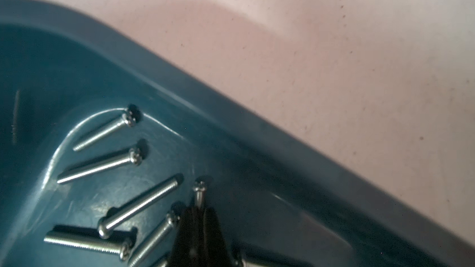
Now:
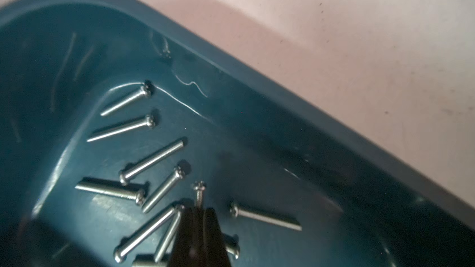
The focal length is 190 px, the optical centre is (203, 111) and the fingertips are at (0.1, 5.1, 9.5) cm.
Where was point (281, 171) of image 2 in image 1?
[296, 214]
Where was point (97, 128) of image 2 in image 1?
[71, 164]
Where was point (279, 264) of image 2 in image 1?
out of view
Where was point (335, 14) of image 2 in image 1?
[360, 20]
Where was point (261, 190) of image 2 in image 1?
[272, 237]
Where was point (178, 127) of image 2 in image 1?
[170, 162]
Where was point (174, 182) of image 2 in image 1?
[166, 231]
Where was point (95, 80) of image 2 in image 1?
[64, 108]
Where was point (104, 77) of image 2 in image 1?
[76, 104]
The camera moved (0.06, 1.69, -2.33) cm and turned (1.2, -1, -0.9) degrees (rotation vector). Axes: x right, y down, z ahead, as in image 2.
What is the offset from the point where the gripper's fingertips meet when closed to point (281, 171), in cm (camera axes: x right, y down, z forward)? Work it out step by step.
Same point in image 1: (296, 214)
Lens distortion: small
Without the rotation = (296, 214) rotated by (-1.2, 1, 0.9) degrees = (300, 222)
Shift in y = 222 - 171 = 51 px
Pixels from centre = 222 - 111 = 111 px
Depth = (focal length * move down - pixels from centre * move ahead) / shift = (190 * 1.69 - 111 * (-2.33)) / 51 = (321.1 - (-258.63)) / 51 = 579.73 / 51 = 11.4 cm
Right of the camera ≈ 4.7 cm
Down from the camera ≈ 3.4 cm
From the fingertips = (right, down, depth) - fingertips = (4.7, 3.4, 11.4) - (0.1, 5.1, 9.5) = (4.6, -1.7, 1.9) cm
If I closed now, would that point be between the fingertips? no
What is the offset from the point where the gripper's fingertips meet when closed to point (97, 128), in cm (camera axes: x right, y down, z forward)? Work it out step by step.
Same point in image 1: (71, 164)
Lens distortion: small
Without the rotation = (71, 164) rotated by (-1.2, 1, 0.9) degrees = (74, 166)
Shift in y = 166 - 128 = 38 px
Pixels from centre = 166 - 111 = 55 px
Depth = (focal length * move down - pixels from centre * move ahead) / shift = (190 * 1.69 - 55 * (-2.33)) / 38 = (321.1 - (-128.15)) / 38 = 449.25 / 38 = 11.8 cm
Right of the camera = (x - centre x) * depth / focal length = (97 - 203) * 11.8 / 190 = -6.6 cm
Down from the camera = (y - centre y) * depth / focal length = (128 - 111) * 11.8 / 190 = 1.1 cm
From the fingertips = (right, down, depth) - fingertips = (-6.6, 1.1, 11.8) - (0.1, 5.1, 9.5) = (-6.7, -4.0, 2.3) cm
If I closed now, would that point be between the fingertips? no
